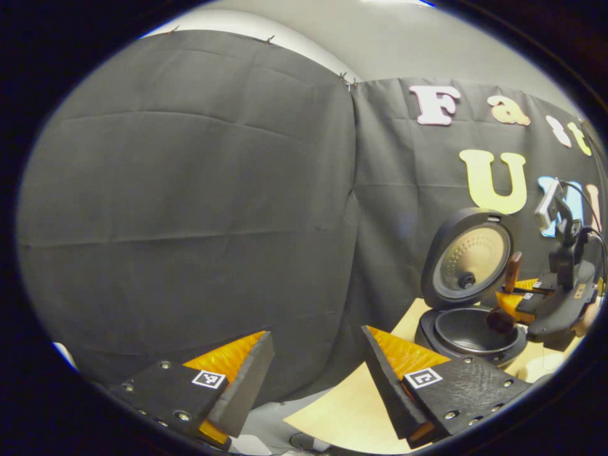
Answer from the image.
- the point at 184,212 range from camera: 474 millimetres
- measured depth of the point at 346,334: 959 millimetres
- the point at 295,341 depth: 717 millimetres
- estimated depth of the point at 287,194: 711 millimetres
- 3D dist the point at 389,237 to the point at 287,194: 511 millimetres
- camera depth of the point at 430,94: 731 millimetres
- the point at 263,107 depth estimate: 620 millimetres
- the point at 389,237 z distance from camera: 869 millimetres
